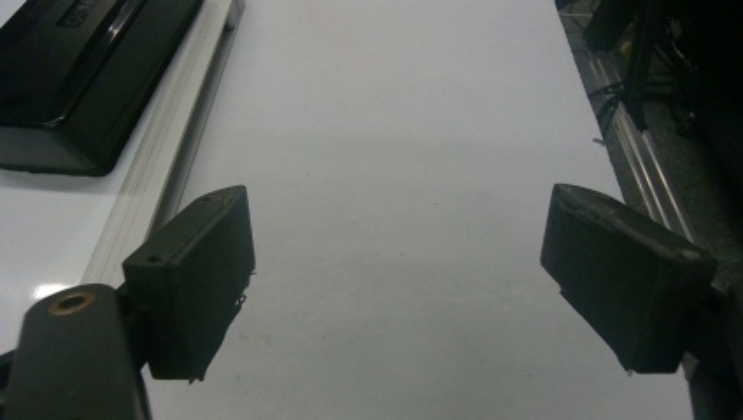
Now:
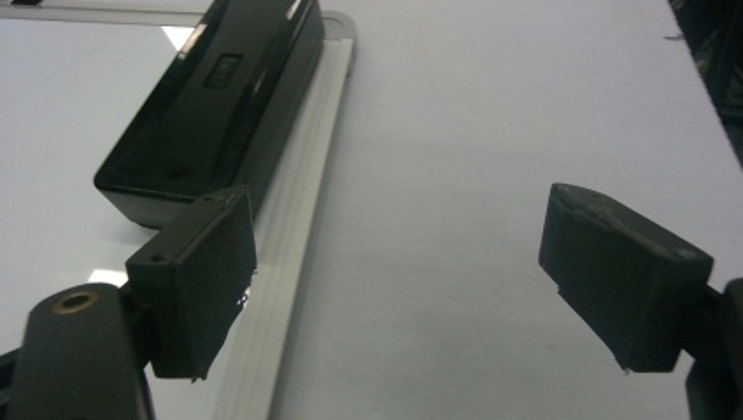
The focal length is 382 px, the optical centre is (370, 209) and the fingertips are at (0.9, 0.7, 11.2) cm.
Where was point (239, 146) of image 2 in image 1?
[87, 75]
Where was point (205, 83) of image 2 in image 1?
[59, 22]
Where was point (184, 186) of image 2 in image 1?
[25, 112]
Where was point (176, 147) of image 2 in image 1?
[19, 79]
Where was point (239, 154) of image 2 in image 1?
[86, 83]
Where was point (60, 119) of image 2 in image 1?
out of view
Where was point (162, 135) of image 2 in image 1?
[4, 68]
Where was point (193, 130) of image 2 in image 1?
[40, 63]
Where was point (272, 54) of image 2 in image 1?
out of view
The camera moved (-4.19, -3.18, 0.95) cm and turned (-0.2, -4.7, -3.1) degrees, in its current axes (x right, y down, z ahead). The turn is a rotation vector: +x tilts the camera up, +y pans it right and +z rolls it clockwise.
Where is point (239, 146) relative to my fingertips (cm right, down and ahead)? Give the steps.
In image 1: (87, 75)
Lens distortion: small
With the camera's turn undone = (87, 75) rotated by (0.2, 4.7, 3.1) degrees = (140, 67)
Parallax in x = 140 − 239 = -99 px
Pixels from centre = 140 − 370 = -230 px
Depth = (focal length × move right − pixels from centre × move ahead) / parallax = (382 × (-4.19) − (-230) × 0.95) / (-99) = (-1600.58 − (-218.5)) / (-99) = -1382.08 / (-99) = 14.0 cm
Right of the camera = (x − centre x) × depth / focal length = (239 − 370) × 14.0 / 382 = -4.8 cm
Down from the camera = (y − centre y) × depth / focal length = (146 − 209) × 14.0 / 382 = -2.3 cm
Offset = (right, down, depth) − fingertips = (-4.8, -2.3, 14.0) − (0.9, 0.7, 11.2) = (-5.7, -3.0, 2.8) cm
If I closed now, would that point be between the fingertips? no
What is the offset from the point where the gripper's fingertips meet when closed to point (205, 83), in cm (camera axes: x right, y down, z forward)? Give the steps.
In image 1: (59, 22)
Lens distortion: small
With the camera's turn undone = (59, 22) rotated by (0.2, 4.7, 3.1) degrees = (117, 17)
Parallax in x = 117 − 205 = -88 px
Pixels from centre = 117 − 370 = -253 px
Depth = (focal length × move right − pixels from centre × move ahead) / parallax = (382 × (-4.19) − (-253) × 0.95) / (-88) = (-1600.58 − (-240.35)) / (-88) = -1360.23 / (-88) = 15.5 cm
Right of the camera = (x − centre x) × depth / focal length = (205 − 370) × 15.5 / 382 = -6.7 cm
Down from the camera = (y − centre y) × depth / focal length = (83 − 209) × 15.5 / 382 = -5.1 cm
Offset = (right, down, depth) − fingertips = (-6.7, -5.1, 15.5) − (0.9, 0.7, 11.2) = (-7.6, -5.8, 4.3) cm
If I closed now, would that point be between the fingertips? no
